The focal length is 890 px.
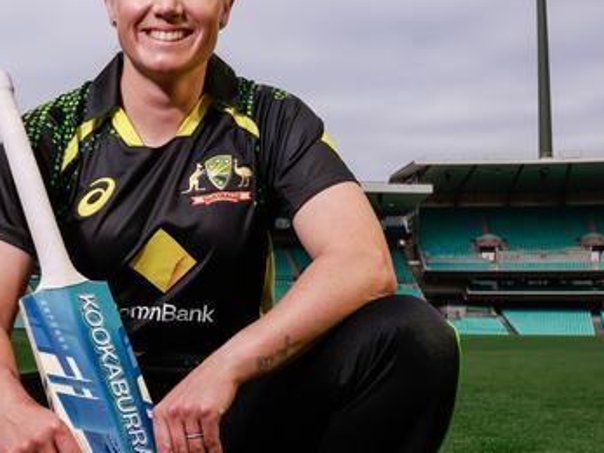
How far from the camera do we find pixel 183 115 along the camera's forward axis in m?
2.05

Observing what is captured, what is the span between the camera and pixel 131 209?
1929 mm

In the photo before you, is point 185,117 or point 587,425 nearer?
point 185,117

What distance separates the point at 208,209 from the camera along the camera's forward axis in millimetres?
1933

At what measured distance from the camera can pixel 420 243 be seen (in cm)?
4296

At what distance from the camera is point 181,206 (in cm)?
193

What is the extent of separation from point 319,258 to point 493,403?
698cm

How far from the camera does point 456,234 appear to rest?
43.2m

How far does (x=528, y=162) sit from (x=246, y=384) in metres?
37.9

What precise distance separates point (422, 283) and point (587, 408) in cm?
3449

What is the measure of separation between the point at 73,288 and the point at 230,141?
0.53 m

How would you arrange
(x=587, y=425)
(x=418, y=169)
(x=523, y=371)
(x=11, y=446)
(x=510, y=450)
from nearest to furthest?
1. (x=11, y=446)
2. (x=510, y=450)
3. (x=587, y=425)
4. (x=523, y=371)
5. (x=418, y=169)

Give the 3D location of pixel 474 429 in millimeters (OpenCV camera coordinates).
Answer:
(1217, 1444, 6447)

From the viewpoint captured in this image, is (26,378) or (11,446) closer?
(11,446)

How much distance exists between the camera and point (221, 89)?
81.2 inches

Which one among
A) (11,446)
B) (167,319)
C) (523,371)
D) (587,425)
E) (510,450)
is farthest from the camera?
(523,371)

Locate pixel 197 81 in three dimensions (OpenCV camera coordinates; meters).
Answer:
(-0.24, -0.33, 2.04)

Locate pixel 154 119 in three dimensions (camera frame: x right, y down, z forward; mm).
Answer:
(-339, -245, 2021)

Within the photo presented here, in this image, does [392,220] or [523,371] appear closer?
[523,371]

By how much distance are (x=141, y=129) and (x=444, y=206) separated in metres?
42.4

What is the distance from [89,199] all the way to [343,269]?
602mm

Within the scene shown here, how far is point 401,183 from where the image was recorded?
39.2 m

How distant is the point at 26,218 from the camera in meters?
1.75
